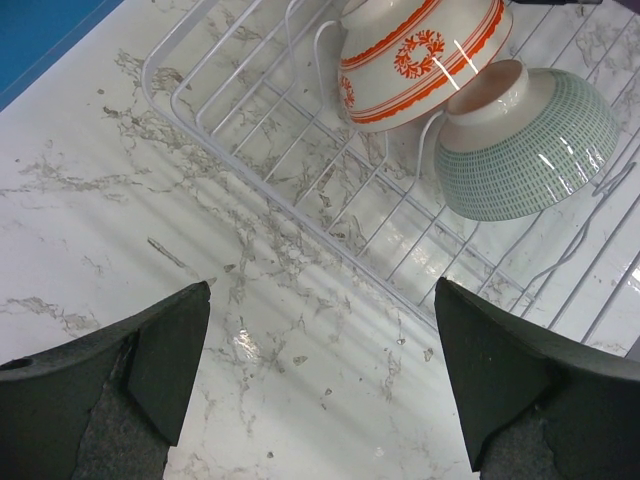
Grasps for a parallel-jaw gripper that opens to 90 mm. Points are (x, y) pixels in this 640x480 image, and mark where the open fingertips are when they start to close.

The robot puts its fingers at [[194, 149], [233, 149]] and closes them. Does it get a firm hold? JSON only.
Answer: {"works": false, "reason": "finger_hits_object"}

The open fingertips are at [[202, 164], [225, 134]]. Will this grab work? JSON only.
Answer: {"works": true}

